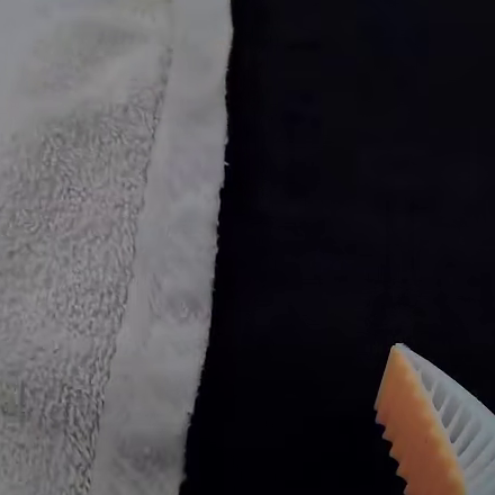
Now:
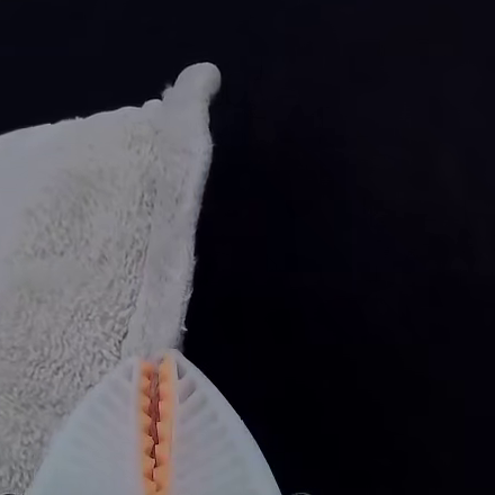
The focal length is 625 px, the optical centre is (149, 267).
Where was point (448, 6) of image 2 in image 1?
[467, 20]
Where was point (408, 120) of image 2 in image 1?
[425, 183]
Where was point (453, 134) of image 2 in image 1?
[485, 203]
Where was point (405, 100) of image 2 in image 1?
[419, 152]
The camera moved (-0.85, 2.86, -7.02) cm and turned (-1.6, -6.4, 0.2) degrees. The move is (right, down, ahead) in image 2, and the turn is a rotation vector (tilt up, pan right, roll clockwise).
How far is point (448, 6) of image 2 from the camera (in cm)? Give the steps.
Same point in image 1: (467, 20)
Lens distortion: too large to triangulate
Estimated depth ≈ 22.0 cm
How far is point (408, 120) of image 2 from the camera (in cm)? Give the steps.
Same point in image 1: (425, 183)
Lens distortion: too large to triangulate
Estimated depth ≈ 20.8 cm
